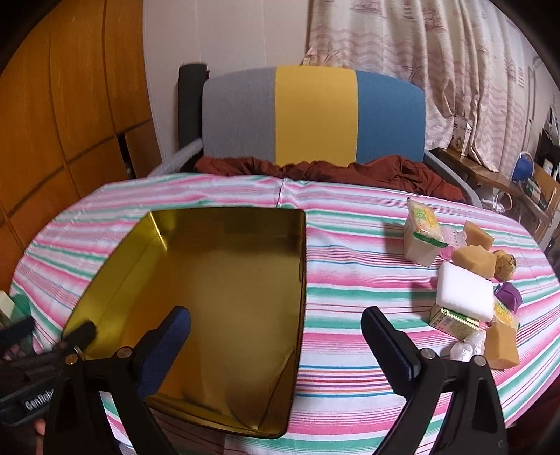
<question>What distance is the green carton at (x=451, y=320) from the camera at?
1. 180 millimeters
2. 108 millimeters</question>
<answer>1. 180 millimeters</answer>
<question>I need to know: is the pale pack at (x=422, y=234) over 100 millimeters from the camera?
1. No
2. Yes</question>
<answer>2. Yes</answer>
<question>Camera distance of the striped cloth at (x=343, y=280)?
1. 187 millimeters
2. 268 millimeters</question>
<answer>2. 268 millimeters</answer>
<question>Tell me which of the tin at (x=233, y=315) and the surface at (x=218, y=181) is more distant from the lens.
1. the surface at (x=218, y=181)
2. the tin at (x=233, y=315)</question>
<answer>1. the surface at (x=218, y=181)</answer>
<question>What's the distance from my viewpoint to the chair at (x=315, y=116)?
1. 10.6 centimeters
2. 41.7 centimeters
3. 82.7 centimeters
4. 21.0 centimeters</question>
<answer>3. 82.7 centimeters</answer>
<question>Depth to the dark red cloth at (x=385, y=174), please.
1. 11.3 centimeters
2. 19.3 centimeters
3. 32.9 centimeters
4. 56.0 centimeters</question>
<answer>4. 56.0 centimeters</answer>
